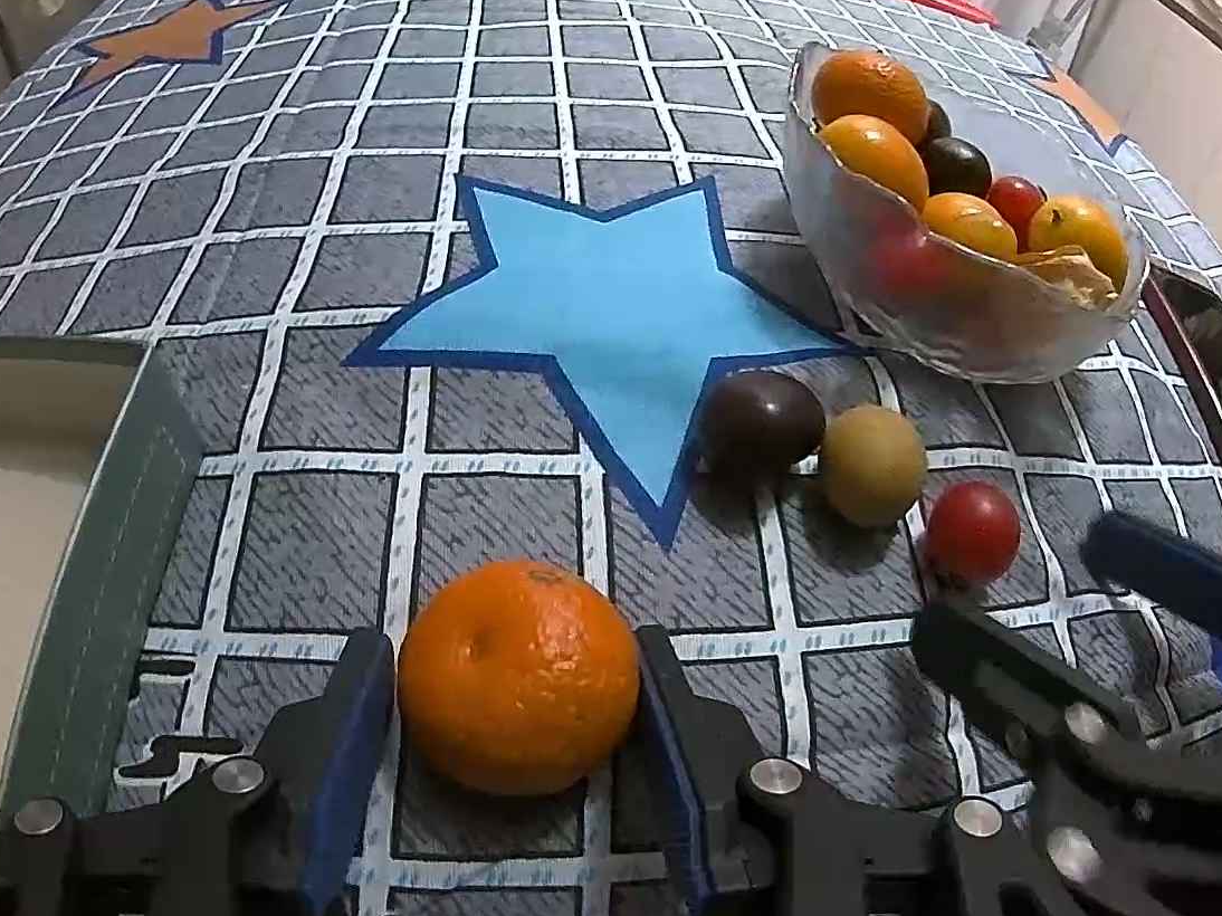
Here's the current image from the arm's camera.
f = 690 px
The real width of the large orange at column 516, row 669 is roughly 3.6 cm.
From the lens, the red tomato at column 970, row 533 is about 12.3 cm away.
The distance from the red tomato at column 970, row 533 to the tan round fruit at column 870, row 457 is 2.9 cm.
